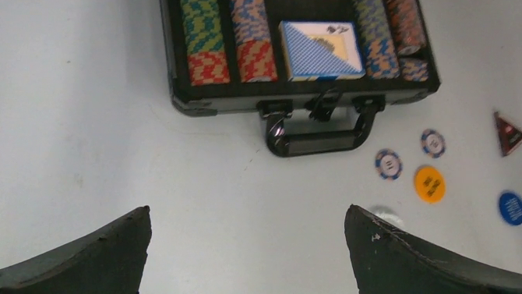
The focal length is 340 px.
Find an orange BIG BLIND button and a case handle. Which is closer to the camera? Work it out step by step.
Orange BIG BLIND button: pixel (430, 182), depth ≈ 45.4 cm
Case handle: pixel (287, 145), depth ≈ 37.9 cm
Depths: 37.9 < 45.4
Answer: case handle
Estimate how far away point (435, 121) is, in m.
0.48
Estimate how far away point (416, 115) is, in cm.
46.8
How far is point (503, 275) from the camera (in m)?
0.07
